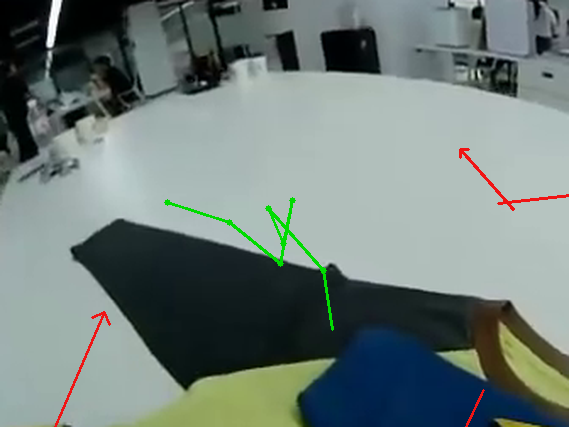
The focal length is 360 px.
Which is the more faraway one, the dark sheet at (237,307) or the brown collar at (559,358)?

the dark sheet

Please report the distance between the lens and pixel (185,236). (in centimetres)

38.4 centimetres

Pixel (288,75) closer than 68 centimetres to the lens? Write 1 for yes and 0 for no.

0

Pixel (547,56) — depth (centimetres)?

174.7 centimetres

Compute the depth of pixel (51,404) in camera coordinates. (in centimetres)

20.8 centimetres

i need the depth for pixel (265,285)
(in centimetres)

29.0 centimetres

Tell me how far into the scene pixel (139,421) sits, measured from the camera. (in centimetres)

18.8 centimetres

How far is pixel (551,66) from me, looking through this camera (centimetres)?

150.8 centimetres

